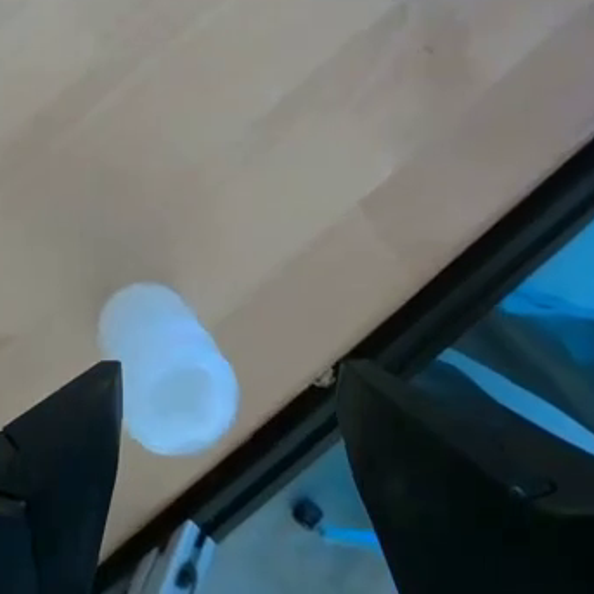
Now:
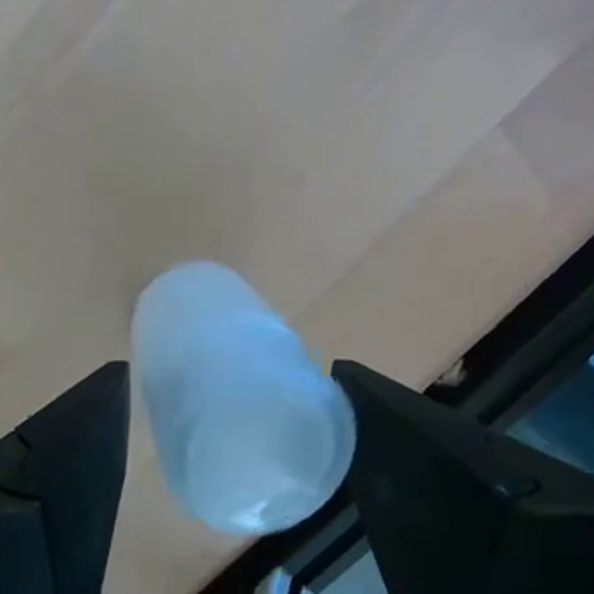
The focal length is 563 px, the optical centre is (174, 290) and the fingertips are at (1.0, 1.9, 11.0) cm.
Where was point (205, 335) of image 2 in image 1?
[147, 332]
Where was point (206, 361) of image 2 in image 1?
[147, 348]
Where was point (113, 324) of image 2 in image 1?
[83, 325]
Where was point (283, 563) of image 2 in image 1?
[193, 515]
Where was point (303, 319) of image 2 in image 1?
[218, 328]
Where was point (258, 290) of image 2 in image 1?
[188, 305]
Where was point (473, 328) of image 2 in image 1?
[340, 344]
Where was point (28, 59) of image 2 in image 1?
[43, 130]
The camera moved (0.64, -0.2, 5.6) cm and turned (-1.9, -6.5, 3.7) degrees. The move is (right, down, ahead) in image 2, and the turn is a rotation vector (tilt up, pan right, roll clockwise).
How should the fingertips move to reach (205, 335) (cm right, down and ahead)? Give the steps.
In image 1: (147, 332)
Lens distortion: small
Without the rotation = (147, 332) rotated by (1.9, 6.5, -3.7) degrees = (213, 313)
Disparity in y = 313 - 335 = -22 px
Pixels from centre = 313 - 290 = 23 px
Depth = (focal length * move down - pixels from centre * move ahead) / disparity = (563 * (-0.2) - 23 * 5.6) / (-22) = (-112.6 - 128.8) / (-22) = -241.4 / (-22) = 11.0 cm
Right of the camera = (x - centre x) * depth / focal length = (205 - 174) * 11.0 / 563 = 0.6 cm
Down from the camera = (y - centre y) * depth / focal length = (335 - 290) * 11.0 / 563 = 0.9 cm
From the fingertips = (right, down, depth) - fingertips = (0.6, 0.9, 11.0) - (1.0, 1.9, 11.0) = (-0.4, -1.0, 0.0) cm
Between the fingers? yes
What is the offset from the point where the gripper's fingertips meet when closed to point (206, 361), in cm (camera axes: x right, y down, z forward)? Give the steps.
In image 1: (147, 348)
Lens distortion: small
Without the rotation = (147, 348) rotated by (1.9, 6.5, -3.7) degrees = (214, 329)
Disparity in y = 329 - 361 = -32 px
Pixels from centre = 329 - 290 = 39 px
Depth = (focal length * move down - pixels from centre * move ahead) / disparity = (563 * (-0.2) - 39 * 5.6) / (-32) = (-112.6 - 218.4) / (-32) = -331 / (-32) = 10.3 cm
Right of the camera = (x - centre x) * depth / focal length = (206 - 174) * 10.3 / 563 = 0.6 cm
Down from the camera = (y - centre y) * depth / focal length = (361 - 290) * 10.3 / 563 = 1.3 cm
From the fingertips = (right, down, depth) - fingertips = (0.6, 1.3, 10.3) - (1.0, 1.9, 11.0) = (-0.4, -0.6, -0.7) cm
Between the fingers? yes
